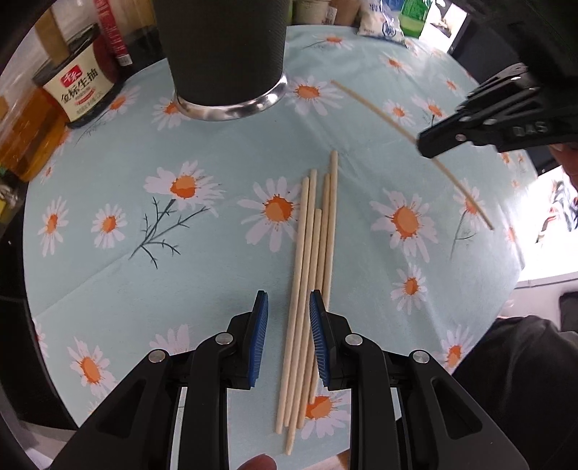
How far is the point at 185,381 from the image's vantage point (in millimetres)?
62

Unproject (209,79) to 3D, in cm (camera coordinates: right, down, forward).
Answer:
(-6.3, -12.8, 13.3)

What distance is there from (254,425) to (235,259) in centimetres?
12.5

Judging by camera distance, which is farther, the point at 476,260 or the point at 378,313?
the point at 476,260

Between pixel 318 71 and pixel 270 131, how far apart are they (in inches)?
4.53

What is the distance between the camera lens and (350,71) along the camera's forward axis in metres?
0.205

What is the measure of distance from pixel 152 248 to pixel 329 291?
0.130 meters

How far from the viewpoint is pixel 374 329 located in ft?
0.476

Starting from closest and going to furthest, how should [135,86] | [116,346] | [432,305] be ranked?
[116,346] → [432,305] → [135,86]

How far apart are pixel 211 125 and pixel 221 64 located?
0.059m

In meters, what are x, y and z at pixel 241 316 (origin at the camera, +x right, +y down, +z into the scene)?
(-0.022, 0.035, 0.097)

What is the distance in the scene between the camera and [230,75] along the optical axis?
13.3cm

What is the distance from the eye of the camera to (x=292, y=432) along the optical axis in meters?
0.121

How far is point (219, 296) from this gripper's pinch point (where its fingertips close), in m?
0.047

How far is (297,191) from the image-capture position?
0.161 metres

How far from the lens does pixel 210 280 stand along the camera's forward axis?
142 mm

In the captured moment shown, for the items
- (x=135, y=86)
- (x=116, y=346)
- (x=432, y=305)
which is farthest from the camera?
(x=135, y=86)

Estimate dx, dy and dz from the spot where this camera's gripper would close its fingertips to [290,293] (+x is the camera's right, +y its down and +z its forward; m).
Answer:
(0.000, -0.001, 0.015)

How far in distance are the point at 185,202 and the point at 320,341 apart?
0.132 meters

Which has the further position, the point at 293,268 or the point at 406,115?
the point at 406,115

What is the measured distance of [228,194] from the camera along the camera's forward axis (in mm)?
156

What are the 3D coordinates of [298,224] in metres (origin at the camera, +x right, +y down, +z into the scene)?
(0.006, -0.012, 0.156)

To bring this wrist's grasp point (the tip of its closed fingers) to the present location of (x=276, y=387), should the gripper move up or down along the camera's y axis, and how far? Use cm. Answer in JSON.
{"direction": "down", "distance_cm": 6.5}

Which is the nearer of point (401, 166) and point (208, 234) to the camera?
point (208, 234)

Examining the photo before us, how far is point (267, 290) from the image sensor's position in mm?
144

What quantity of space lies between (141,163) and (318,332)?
7.45 inches

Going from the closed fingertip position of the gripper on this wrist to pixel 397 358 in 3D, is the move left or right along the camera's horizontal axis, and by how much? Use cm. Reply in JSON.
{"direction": "right", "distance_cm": 4.2}
